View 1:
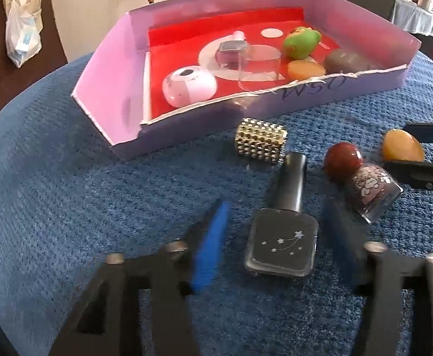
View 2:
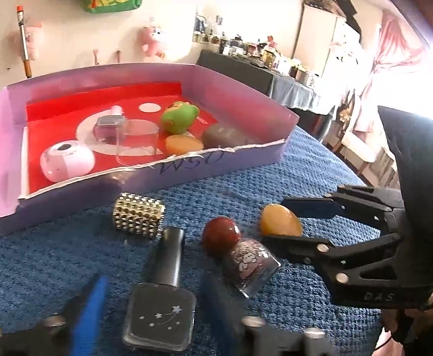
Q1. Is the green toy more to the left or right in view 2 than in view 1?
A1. Left

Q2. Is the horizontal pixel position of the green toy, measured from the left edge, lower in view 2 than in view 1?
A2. Yes

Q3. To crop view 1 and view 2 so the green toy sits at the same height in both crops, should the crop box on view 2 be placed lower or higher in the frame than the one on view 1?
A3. Lower

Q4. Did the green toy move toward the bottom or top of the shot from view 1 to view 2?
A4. Bottom

